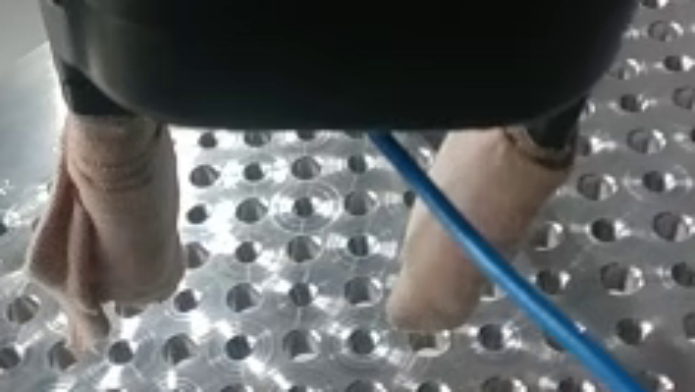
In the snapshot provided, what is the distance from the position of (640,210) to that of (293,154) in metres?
0.089

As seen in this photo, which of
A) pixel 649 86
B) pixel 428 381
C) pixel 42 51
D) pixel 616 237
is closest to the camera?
pixel 428 381

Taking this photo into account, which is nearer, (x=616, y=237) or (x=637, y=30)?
(x=616, y=237)

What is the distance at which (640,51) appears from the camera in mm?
259

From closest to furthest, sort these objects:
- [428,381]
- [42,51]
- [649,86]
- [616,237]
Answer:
[428,381] < [616,237] < [649,86] < [42,51]

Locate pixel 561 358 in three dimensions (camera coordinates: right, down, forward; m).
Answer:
(0.045, 0.034, 0.195)

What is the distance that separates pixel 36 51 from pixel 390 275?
154 millimetres

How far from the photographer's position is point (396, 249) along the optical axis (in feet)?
0.721

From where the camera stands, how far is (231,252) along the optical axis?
225 mm

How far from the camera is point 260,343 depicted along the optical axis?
0.204 metres

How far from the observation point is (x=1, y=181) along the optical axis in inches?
9.87

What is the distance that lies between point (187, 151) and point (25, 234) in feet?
0.165

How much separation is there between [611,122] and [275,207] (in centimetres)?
9.0

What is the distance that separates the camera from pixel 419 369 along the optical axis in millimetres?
196

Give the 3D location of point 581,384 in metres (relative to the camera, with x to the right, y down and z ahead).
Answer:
(0.048, 0.039, 0.191)

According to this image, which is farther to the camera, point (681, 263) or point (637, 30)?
point (637, 30)

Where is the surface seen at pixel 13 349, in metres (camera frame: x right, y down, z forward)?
(-0.081, 0.037, 0.210)

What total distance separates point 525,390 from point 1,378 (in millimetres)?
119

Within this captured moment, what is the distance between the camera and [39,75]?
0.928 ft

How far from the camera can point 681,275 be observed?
0.208 meters

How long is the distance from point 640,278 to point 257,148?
0.104 metres

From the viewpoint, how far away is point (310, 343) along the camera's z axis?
20.4 centimetres

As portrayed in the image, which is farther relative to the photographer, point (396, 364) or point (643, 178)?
point (643, 178)
